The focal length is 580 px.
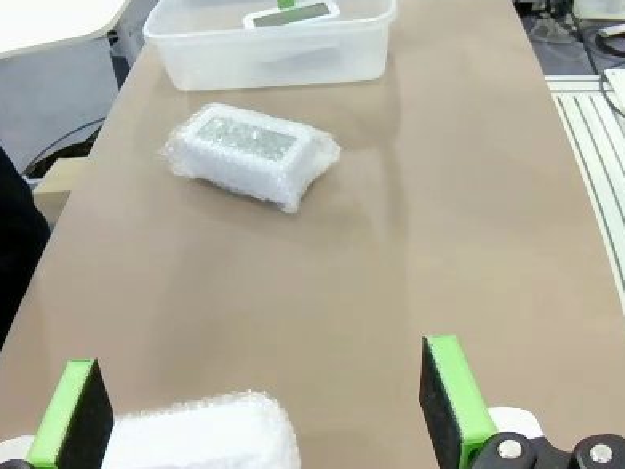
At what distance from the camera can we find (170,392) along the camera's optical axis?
48.0 cm

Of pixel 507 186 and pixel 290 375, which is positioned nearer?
pixel 290 375

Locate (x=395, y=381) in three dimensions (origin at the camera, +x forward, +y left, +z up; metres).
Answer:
(0.470, -0.070, -0.122)

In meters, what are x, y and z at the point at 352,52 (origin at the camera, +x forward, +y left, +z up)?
(0.701, -0.053, 0.226)

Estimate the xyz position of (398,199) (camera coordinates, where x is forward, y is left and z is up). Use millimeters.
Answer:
(603, -91, 36)

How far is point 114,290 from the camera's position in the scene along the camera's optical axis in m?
0.559

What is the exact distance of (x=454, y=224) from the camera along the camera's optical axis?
0.572 m

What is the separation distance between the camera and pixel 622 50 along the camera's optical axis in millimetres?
2306

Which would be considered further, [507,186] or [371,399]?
[507,186]

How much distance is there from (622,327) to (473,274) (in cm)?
15.1

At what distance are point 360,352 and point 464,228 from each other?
172mm

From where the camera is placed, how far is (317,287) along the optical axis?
1.774ft

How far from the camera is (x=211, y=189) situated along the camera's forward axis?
640mm

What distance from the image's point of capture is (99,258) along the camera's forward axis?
0.588 metres

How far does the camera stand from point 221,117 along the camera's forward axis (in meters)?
0.631

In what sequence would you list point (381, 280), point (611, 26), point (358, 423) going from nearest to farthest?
point (358, 423) < point (381, 280) < point (611, 26)

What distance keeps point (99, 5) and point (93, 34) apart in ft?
0.353

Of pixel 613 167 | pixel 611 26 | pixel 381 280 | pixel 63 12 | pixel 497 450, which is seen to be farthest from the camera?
pixel 611 26

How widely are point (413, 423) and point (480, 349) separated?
8.8cm

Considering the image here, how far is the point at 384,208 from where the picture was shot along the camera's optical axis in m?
0.596

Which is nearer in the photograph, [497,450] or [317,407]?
[497,450]

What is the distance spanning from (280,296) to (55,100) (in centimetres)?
239.8

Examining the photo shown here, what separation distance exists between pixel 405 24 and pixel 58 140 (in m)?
1.912
